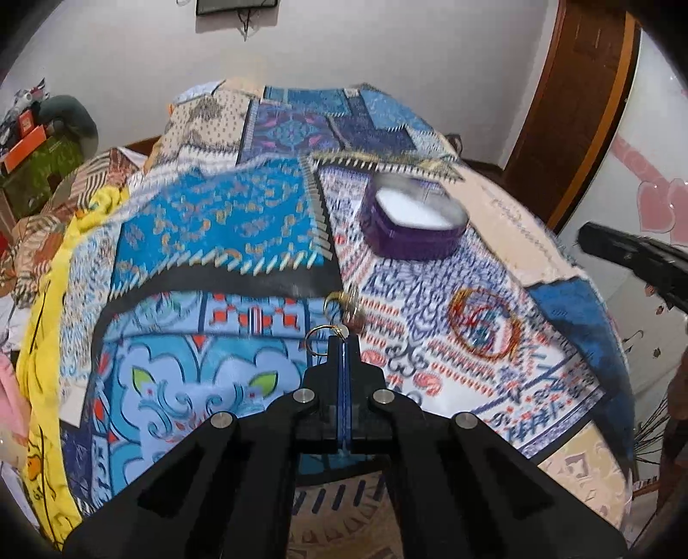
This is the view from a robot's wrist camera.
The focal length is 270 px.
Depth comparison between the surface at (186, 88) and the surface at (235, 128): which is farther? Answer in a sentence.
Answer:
Of the pair the surface at (186, 88) and the surface at (235, 128), the one farther out is the surface at (186, 88).
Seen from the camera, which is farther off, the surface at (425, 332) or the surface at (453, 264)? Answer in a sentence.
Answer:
Of the surface at (425, 332) and the surface at (453, 264), the one farther from the camera is the surface at (453, 264).
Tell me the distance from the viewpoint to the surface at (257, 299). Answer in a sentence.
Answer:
The camera sees the surface at (257, 299) at a depth of 0.16 metres.
